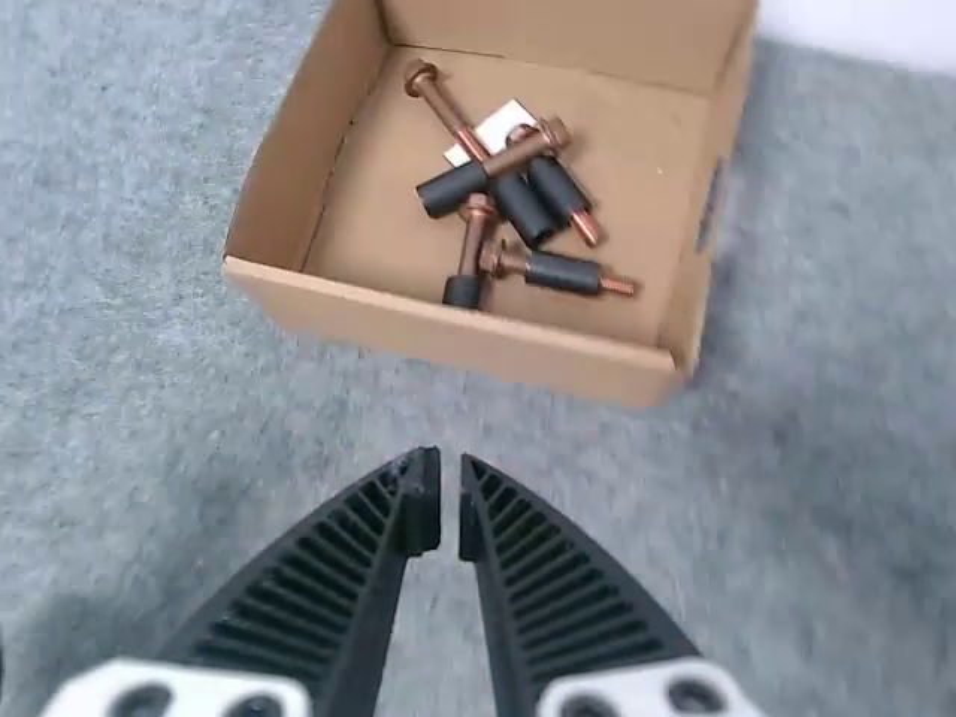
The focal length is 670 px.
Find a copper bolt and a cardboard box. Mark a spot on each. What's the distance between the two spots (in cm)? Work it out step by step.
Copper bolt: pixel (423, 85), depth ≈ 35.3 cm
Cardboard box: pixel (333, 245), depth ≈ 34.3 cm
Offset across the image ≈ 9.6 cm
Depth offset = 35.3 − 34.3 = 1.0 cm
Straight-line distance = √(offset across the image² + depth offset²) = √(9.6² + 1.0²) = 9.7 cm
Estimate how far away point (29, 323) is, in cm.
34.3
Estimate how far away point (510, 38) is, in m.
0.356
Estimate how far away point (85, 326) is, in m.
0.340
